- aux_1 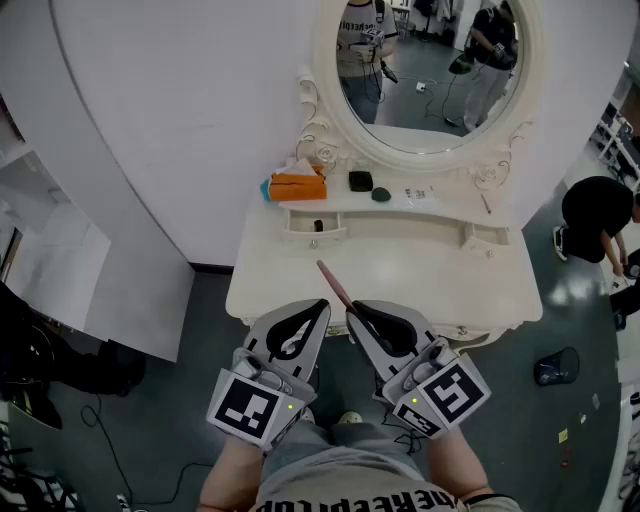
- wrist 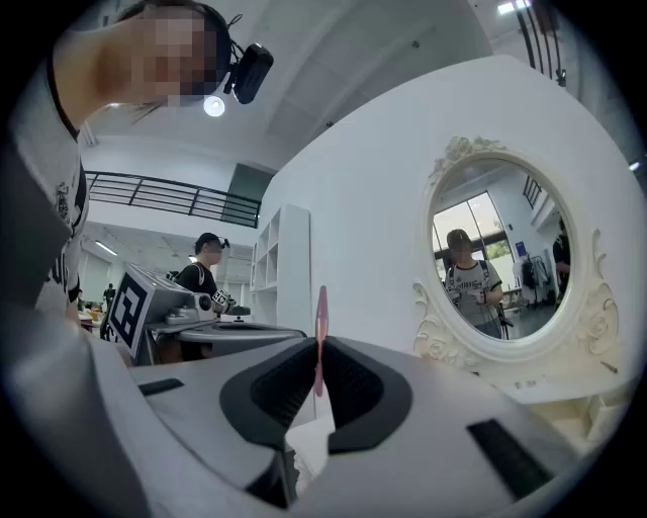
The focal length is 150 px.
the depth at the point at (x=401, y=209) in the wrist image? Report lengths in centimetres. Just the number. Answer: 57.6
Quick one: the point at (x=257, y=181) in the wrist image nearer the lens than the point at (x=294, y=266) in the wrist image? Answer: No.
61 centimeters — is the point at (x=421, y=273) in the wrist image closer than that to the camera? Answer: Yes.
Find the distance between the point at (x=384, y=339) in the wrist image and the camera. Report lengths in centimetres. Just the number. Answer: 55.3
